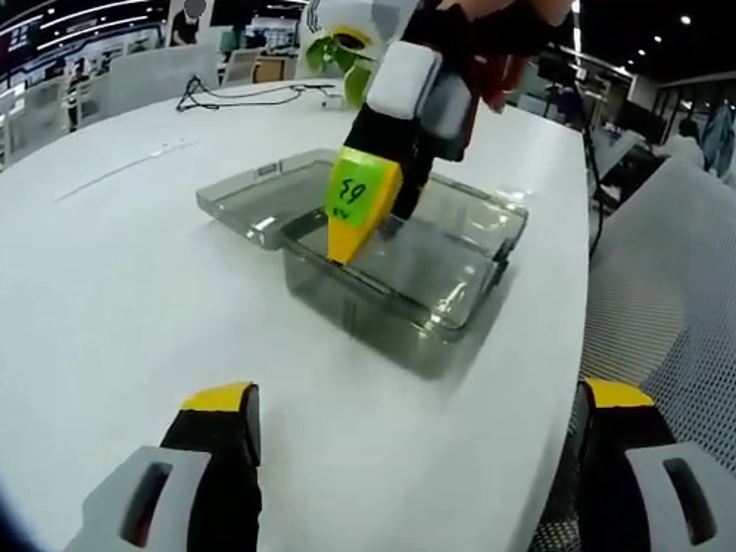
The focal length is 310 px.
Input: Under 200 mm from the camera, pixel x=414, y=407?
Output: yes
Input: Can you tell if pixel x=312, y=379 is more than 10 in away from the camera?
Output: no
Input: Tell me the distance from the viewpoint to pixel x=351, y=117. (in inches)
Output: 24.0 in
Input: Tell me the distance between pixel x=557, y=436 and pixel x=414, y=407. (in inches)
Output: 3.2 in
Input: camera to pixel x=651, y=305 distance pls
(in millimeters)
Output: 181 mm
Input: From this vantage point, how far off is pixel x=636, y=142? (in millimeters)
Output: 824 mm
